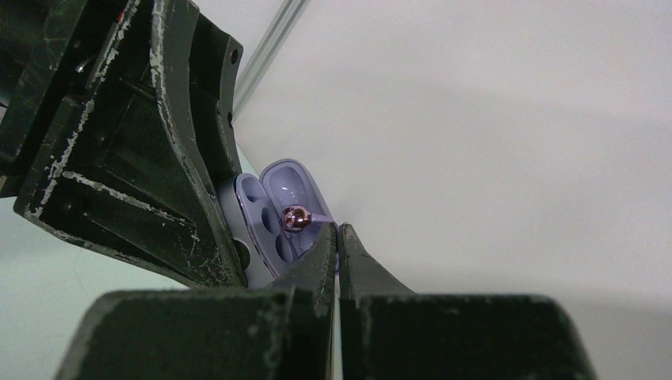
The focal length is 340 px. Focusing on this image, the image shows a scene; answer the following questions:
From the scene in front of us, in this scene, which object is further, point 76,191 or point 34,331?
point 34,331

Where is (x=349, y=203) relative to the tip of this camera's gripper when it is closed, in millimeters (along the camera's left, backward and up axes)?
(-21, -533, -6)

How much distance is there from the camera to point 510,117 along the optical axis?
1.712ft

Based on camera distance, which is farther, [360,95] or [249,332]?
[360,95]

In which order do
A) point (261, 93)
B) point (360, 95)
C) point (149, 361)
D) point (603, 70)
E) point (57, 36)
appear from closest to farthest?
point (149, 361) < point (57, 36) < point (603, 70) < point (360, 95) < point (261, 93)

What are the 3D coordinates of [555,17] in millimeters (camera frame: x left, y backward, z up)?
(-314, -488, 252)

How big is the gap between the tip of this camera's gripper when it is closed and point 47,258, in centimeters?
45.1

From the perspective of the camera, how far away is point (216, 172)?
151mm

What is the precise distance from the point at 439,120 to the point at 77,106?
0.537m

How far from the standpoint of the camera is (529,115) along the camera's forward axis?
1.668ft

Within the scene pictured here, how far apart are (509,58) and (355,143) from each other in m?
0.294

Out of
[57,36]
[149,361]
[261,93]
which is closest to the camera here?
[149,361]

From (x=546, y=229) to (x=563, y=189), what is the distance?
63 mm

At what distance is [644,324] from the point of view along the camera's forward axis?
0.451 meters

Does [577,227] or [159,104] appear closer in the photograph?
[159,104]

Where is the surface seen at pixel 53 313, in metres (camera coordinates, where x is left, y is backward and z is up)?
(0.323, -0.382, -0.138)

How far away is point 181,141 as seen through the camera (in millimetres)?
132

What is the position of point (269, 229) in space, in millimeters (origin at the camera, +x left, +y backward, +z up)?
(30, -145, -16)

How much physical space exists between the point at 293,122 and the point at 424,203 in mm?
337

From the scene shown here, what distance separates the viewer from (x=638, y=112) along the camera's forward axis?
1.462 ft

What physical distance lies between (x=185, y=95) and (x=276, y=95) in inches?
26.31

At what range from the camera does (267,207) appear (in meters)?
0.146

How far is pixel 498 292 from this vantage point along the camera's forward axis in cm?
54.4

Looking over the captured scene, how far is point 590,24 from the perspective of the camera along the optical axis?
46.9cm

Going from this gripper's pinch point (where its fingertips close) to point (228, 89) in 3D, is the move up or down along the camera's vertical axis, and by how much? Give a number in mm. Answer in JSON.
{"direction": "up", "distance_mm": 67}

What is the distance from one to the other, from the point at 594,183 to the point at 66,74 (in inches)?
22.61

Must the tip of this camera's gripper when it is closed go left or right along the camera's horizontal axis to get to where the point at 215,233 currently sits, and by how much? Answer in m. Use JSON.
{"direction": "left", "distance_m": 0.050}
